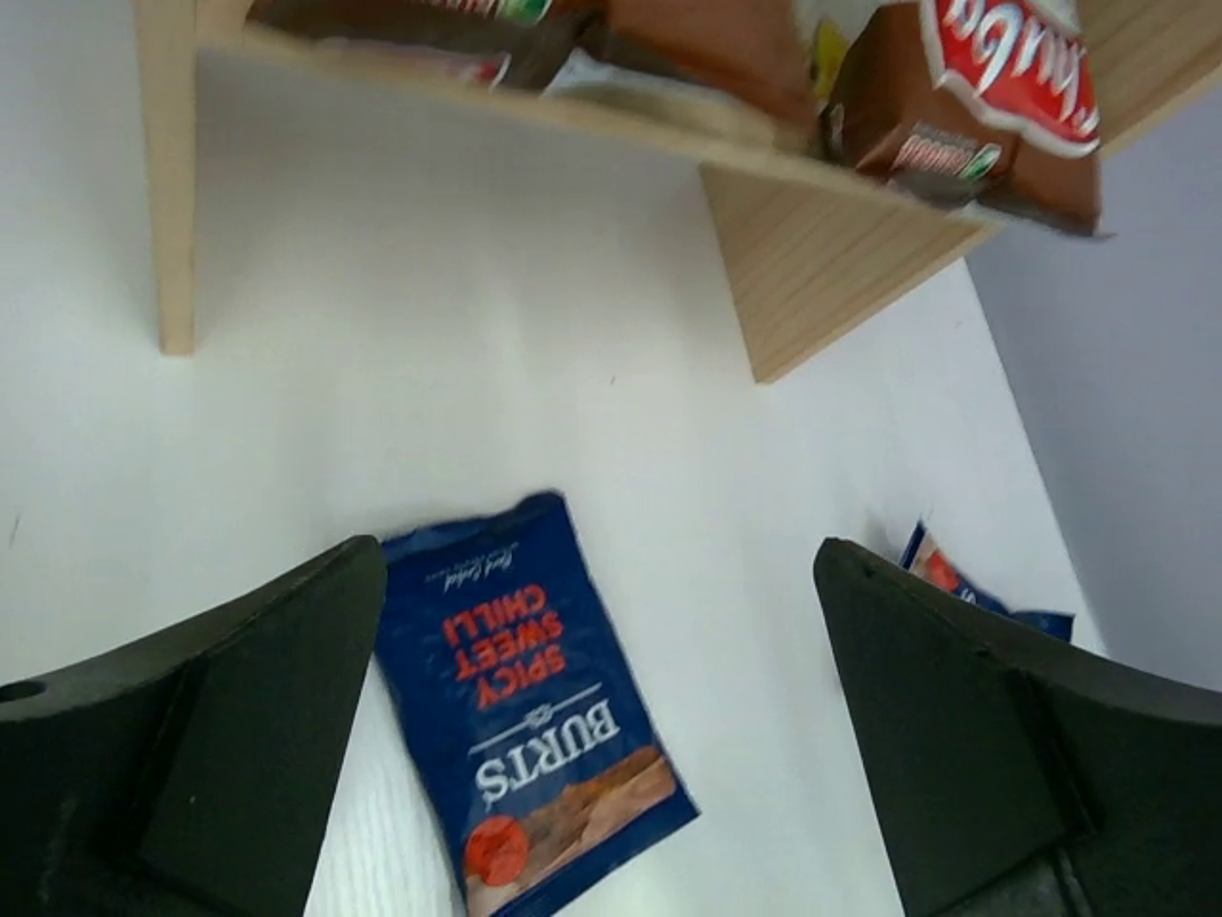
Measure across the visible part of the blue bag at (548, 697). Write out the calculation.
Actual size ≈ 12.2 cm
Opposite edges: (408, 749), (629, 669)
Apparent size = √((629 − 408)² + (749 − 669)²) = 235 px
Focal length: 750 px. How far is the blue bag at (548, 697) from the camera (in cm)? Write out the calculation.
Distance from the camera = focal length × actual size ÷ apparent size = 750 × 12.2 ÷ 235 = 38.9 cm
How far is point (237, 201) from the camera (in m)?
0.419
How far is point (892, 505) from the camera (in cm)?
59.1
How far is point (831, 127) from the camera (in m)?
0.307
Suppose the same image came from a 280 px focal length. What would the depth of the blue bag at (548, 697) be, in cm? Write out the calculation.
Distance from the camera = focal length × actual size ÷ apparent size = 280 × 12.2 ÷ 235 = 14.5 cm
